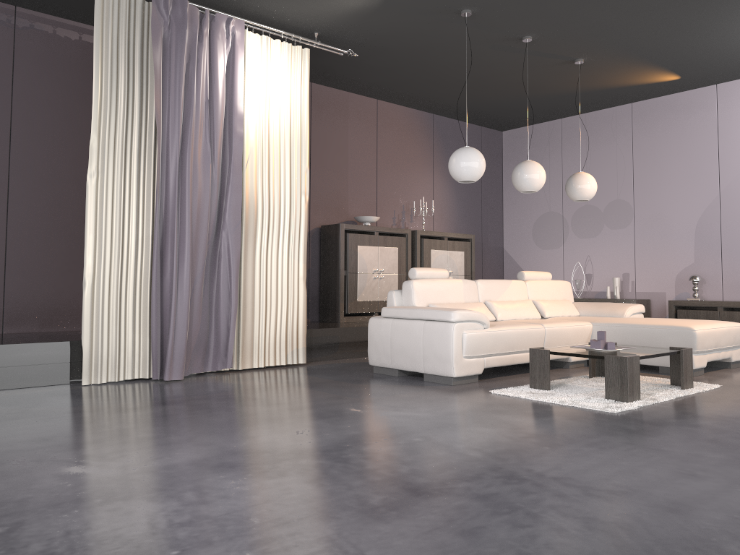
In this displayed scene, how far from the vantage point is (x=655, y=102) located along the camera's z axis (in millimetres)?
7779

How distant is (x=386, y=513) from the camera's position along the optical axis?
1.97 metres

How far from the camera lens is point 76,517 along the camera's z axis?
1.93 metres

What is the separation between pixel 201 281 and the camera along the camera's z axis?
489 centimetres

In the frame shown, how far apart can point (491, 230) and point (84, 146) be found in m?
5.65

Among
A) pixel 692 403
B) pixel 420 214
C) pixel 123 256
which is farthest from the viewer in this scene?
pixel 420 214

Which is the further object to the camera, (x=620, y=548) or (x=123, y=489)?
(x=123, y=489)

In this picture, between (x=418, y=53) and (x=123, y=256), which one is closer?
(x=123, y=256)

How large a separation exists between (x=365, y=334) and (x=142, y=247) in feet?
7.93

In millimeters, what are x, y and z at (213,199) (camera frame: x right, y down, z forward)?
(-1223, -360, 5004)

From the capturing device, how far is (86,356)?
4445 mm

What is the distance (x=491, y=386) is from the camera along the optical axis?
14.8ft

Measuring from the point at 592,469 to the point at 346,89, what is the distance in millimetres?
5832

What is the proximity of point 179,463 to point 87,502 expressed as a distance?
48cm

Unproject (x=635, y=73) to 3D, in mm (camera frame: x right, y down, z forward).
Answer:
(2862, -1859, 6897)

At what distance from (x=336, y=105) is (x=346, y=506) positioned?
5999 mm

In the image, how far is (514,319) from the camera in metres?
5.76

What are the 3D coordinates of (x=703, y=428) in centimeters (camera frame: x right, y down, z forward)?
(166, 91, 319)

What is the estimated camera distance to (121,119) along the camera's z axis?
4.68 meters

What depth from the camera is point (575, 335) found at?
547 cm

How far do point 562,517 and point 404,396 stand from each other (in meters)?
2.16

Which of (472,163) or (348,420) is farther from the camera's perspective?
(472,163)

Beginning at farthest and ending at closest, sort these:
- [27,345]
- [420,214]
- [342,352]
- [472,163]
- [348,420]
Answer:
[420,214] > [342,352] > [472,163] > [27,345] > [348,420]
